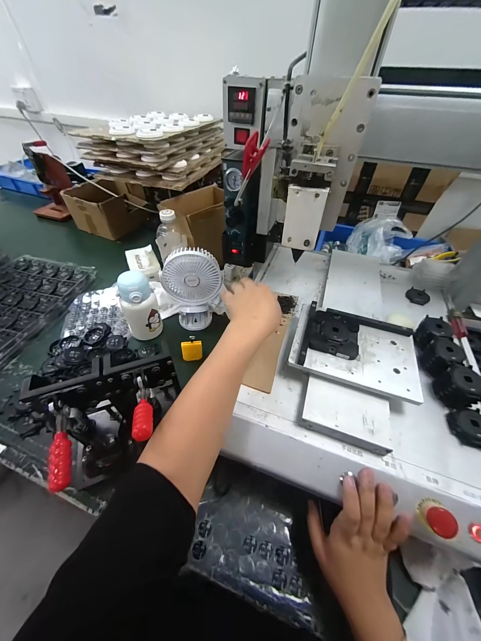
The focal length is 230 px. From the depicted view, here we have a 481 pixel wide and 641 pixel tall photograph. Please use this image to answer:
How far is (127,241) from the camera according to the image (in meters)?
1.004

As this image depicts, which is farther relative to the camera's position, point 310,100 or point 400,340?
point 400,340

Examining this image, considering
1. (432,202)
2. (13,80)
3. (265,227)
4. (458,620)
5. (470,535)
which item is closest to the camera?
(470,535)

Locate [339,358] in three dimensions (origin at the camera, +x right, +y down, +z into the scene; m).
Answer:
(0.164, 0.062, 0.387)

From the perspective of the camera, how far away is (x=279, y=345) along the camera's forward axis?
44.6cm

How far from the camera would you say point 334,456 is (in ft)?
1.083

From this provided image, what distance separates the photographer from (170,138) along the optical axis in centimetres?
70.4

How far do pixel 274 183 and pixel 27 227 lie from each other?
1.686m

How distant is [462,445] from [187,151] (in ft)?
3.175

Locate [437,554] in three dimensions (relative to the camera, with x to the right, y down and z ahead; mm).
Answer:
(291, 346, 346)

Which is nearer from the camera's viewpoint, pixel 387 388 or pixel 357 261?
pixel 387 388

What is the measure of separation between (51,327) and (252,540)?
0.689m

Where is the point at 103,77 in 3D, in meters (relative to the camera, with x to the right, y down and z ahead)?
(-0.680, -1.209, 1.165)

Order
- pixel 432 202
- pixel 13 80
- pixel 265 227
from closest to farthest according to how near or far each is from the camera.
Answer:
pixel 265 227
pixel 432 202
pixel 13 80

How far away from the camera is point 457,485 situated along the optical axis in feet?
1.007

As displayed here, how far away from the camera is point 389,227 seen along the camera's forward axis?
2.875 feet

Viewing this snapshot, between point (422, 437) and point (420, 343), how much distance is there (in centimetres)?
17.9

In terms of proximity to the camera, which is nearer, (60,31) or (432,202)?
(432,202)

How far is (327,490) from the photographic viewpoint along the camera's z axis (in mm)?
323

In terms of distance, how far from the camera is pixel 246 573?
0.348 m

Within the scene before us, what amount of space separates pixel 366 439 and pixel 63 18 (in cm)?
186.3

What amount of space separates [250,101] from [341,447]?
1.919 feet

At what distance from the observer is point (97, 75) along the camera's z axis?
1155mm
